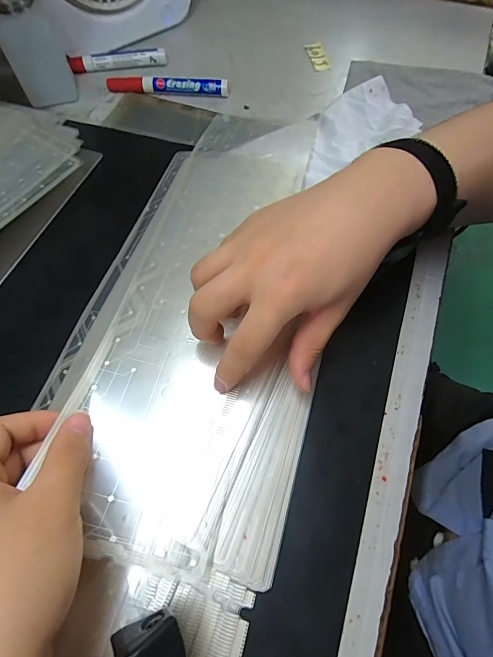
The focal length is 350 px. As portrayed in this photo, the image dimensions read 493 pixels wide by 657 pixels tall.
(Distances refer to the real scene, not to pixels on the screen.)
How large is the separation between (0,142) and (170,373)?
10.35 inches

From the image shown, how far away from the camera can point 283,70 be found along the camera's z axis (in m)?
0.424

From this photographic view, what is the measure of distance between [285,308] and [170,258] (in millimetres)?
131

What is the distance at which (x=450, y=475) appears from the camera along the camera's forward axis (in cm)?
39.1

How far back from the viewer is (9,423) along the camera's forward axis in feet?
0.642

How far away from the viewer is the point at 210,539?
0.200m

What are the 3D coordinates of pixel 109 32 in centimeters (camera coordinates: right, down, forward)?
(-17.0, -36.7, 43.4)

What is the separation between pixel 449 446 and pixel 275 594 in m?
0.310

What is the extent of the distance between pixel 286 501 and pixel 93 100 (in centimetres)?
47.2

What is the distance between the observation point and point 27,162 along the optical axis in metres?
0.301

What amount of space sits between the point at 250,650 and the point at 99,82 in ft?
1.815

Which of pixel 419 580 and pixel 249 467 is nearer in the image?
pixel 249 467

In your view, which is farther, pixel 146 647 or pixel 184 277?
pixel 184 277

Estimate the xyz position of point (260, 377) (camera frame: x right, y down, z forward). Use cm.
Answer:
(1.0, 3.3, 23.9)

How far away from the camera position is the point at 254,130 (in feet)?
1.226

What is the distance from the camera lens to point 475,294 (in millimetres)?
1255

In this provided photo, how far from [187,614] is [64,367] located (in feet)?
0.572

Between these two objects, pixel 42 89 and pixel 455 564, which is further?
pixel 42 89

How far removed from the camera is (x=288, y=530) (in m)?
0.211

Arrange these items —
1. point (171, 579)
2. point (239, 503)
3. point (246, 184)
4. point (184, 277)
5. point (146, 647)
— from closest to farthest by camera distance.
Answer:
point (146, 647)
point (171, 579)
point (239, 503)
point (184, 277)
point (246, 184)

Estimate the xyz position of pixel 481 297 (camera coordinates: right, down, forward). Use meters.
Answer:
(0.843, -0.113, 1.255)

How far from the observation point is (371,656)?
0.187 metres

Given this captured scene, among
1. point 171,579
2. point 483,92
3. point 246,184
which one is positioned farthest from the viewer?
point 483,92
